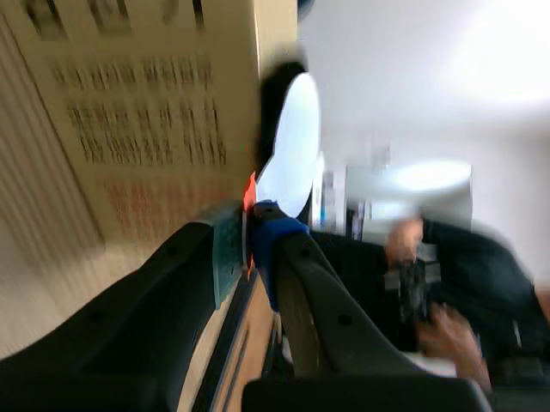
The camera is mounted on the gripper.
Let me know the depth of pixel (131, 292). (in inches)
about 2.7 inches

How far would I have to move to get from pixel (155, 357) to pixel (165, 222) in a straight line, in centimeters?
about 11.0 centimeters

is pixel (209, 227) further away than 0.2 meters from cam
no

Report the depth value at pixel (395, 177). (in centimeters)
about 252.3 centimeters

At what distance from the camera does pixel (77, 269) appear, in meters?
about 0.181 meters

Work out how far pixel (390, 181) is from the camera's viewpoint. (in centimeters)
about 256.6 centimeters

